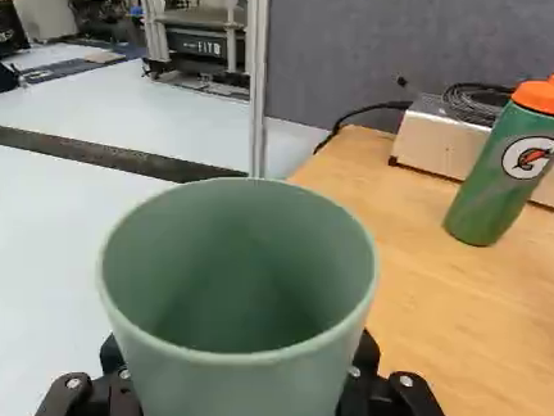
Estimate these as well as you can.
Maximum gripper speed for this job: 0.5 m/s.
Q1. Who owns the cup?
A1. I can't tell from the photo who owns it.

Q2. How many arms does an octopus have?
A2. An octopus has eight arms.

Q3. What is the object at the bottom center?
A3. A pale green cup.

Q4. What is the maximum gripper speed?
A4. The maximum gripper speed is 0.5 m/s.

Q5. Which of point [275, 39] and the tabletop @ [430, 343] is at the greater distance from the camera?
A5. point [275, 39]

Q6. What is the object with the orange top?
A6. A sports bottle.

